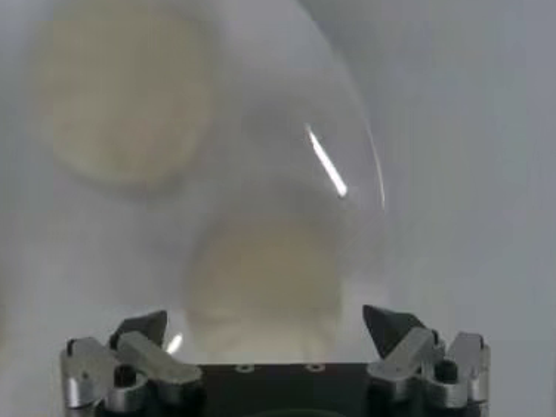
Distance of the bun at (x=265, y=281) from the lens?

Roughly 250 mm.

What's the camera's distance to the surface at (x=484, y=237)?

Roughly 325 mm.

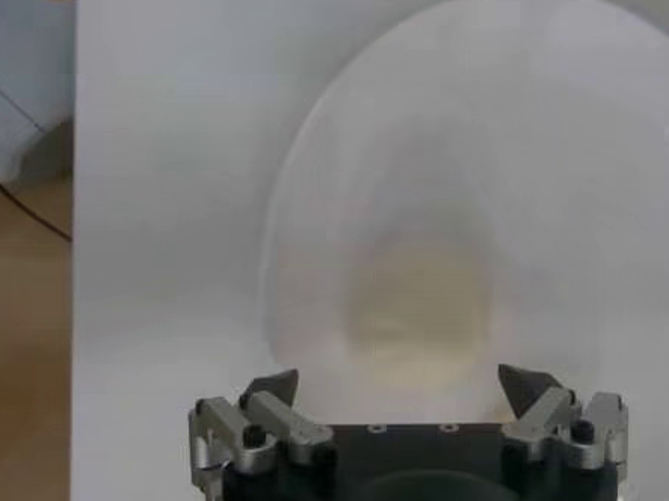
Distance of the surface at (x=650, y=59) from the lens?

Roughly 269 mm.

What's the camera's distance to the baozi at (x=413, y=298)?

Roughly 275 mm.

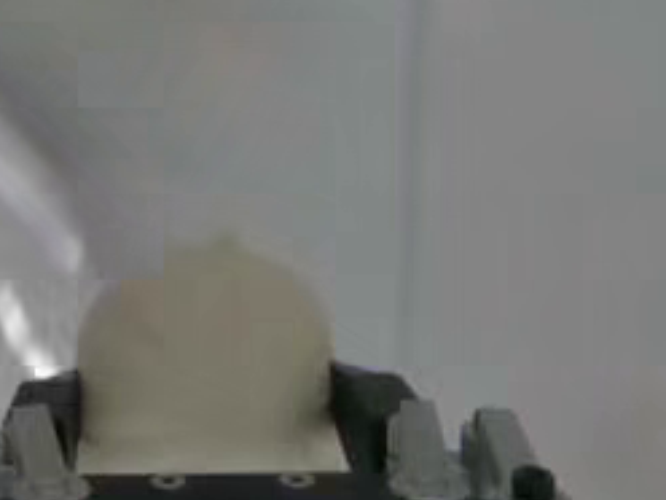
Distance of the surface at (x=516, y=495) from the lens?

Roughly 161 mm.

What's the camera's distance to the surface at (x=522, y=388)?

Roughly 546 mm.

